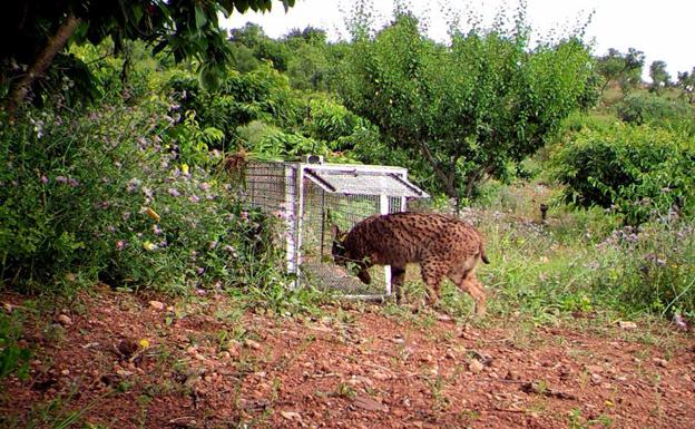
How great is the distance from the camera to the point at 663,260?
7.93 m

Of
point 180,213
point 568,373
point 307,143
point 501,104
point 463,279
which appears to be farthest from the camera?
point 501,104

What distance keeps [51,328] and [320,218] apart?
12.7 ft

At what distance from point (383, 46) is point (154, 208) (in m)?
7.90

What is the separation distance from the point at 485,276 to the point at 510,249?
1.74 meters

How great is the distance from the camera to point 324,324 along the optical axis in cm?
611

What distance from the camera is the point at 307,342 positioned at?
542cm

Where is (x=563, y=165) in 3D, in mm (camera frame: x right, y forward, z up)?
(3947, 15422, 898)

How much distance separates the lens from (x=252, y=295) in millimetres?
6508

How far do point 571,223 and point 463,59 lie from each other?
12.5 ft

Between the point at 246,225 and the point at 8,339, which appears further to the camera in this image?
the point at 246,225

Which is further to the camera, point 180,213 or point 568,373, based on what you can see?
point 180,213

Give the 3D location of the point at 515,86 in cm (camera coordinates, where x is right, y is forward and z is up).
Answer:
(266, 1336, 203)

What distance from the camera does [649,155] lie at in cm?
1375

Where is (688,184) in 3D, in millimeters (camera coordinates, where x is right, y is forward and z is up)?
(5242, 12930, 462)

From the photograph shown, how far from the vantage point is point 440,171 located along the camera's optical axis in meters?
14.8

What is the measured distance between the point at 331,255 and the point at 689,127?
45.1 ft

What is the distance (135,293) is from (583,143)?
33.5 feet

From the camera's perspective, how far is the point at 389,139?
14352 millimetres

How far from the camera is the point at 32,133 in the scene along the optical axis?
566cm

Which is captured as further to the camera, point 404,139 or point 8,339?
point 404,139

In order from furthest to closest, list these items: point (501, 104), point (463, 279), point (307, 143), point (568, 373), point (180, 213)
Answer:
1. point (501, 104)
2. point (307, 143)
3. point (463, 279)
4. point (180, 213)
5. point (568, 373)

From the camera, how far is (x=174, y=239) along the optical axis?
6.74 m
